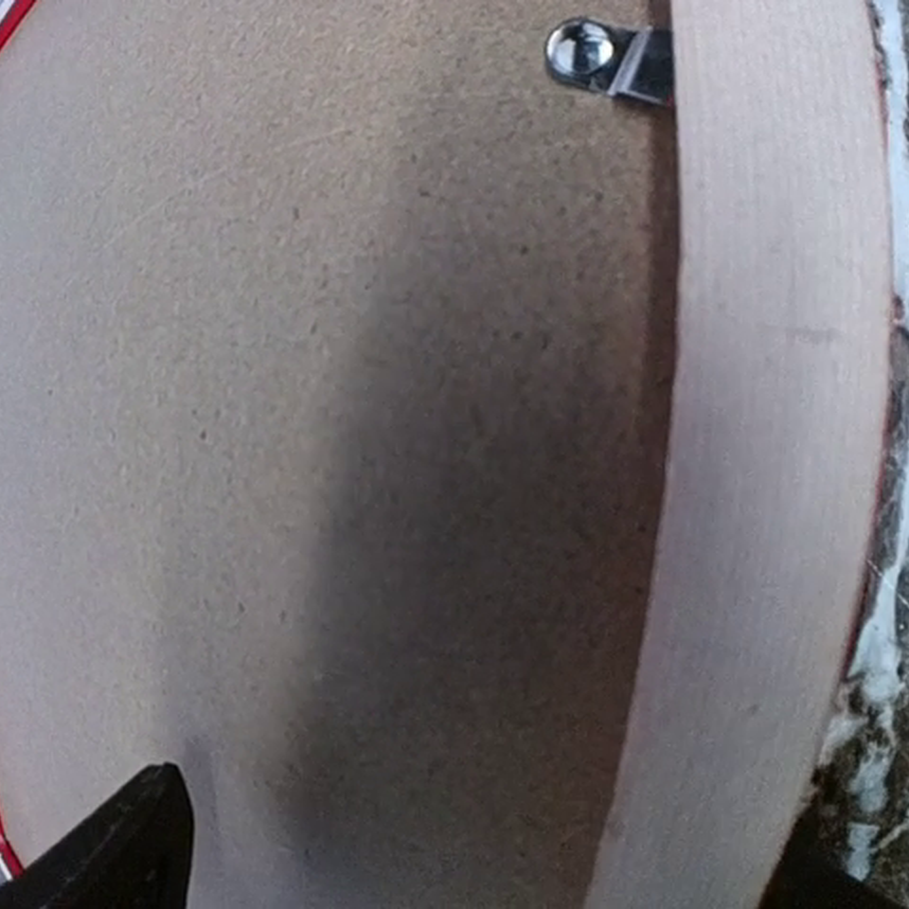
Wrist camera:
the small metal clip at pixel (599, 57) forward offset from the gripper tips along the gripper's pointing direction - 0.04 metres
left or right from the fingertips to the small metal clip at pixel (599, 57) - right
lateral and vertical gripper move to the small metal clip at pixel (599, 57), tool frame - 0.03 metres to the right, then 0.11 metres up
